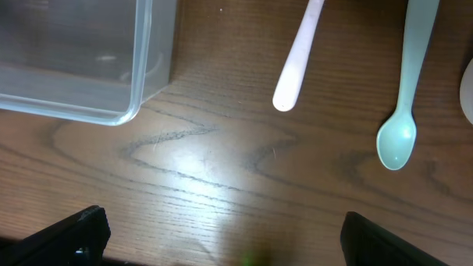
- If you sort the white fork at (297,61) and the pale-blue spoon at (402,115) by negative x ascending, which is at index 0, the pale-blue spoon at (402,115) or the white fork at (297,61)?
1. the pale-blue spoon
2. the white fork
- 1
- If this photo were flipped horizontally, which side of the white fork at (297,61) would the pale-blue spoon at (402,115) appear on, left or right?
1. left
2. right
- 1
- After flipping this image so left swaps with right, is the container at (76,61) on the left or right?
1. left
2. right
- 2
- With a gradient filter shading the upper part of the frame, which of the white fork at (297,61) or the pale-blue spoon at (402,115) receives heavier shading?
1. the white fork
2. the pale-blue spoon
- 1
